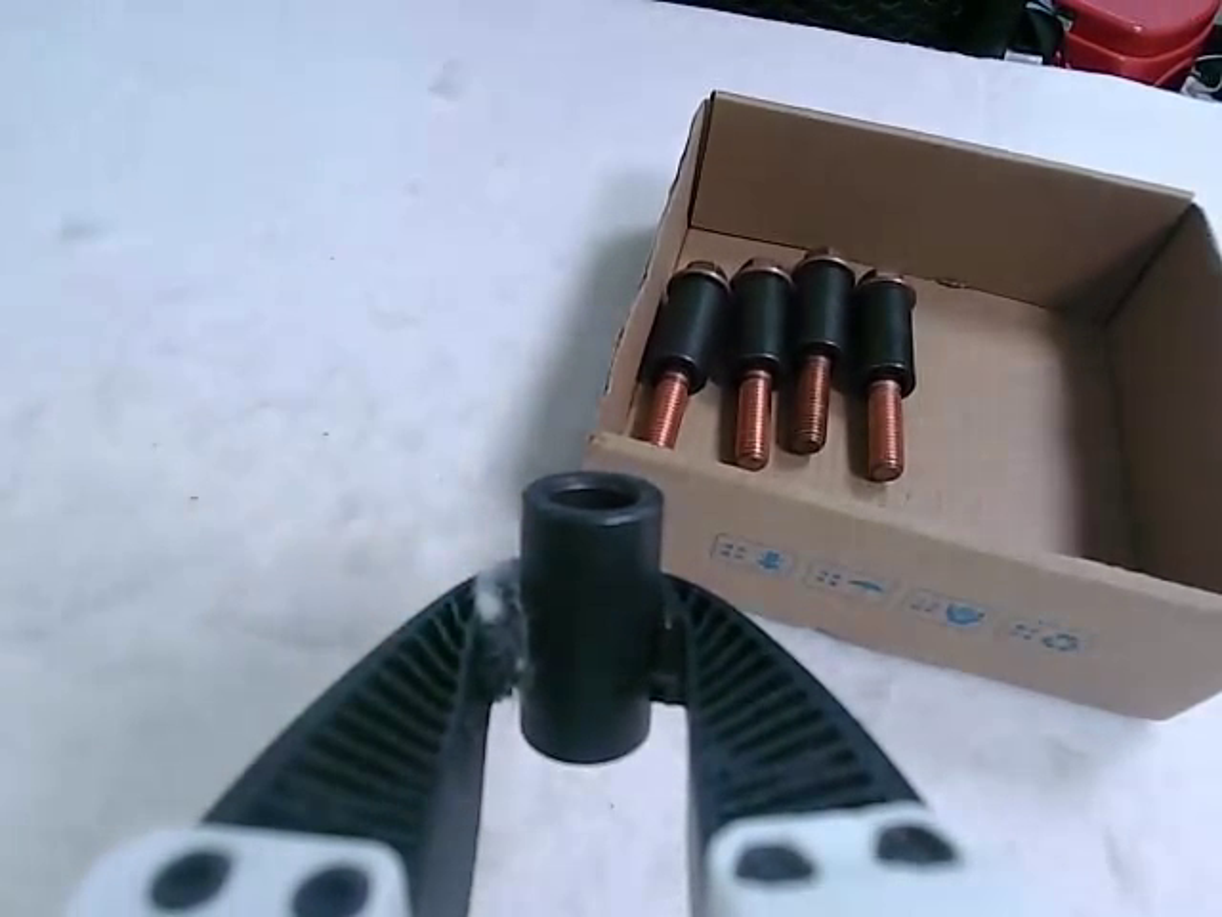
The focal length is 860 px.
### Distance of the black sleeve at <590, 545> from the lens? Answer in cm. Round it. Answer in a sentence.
Relative to the camera, the black sleeve at <590, 545> sits at a depth of 12 centimetres.

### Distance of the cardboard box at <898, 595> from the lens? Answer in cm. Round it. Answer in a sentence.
Relative to the camera, the cardboard box at <898, 595> sits at a depth of 19 centimetres.

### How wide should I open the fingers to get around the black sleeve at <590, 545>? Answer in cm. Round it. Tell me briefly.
The width of the black sleeve at <590, 545> is 2 centimetres.

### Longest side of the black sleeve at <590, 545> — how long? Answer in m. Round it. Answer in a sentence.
Taking its longest dimension, the black sleeve at <590, 545> measures about 0.04 metres.

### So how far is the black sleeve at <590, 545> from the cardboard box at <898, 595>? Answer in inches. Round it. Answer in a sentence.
The real-world distance between the black sleeve at <590, 545> and the cardboard box at <898, 595> is approximately 4 inches.

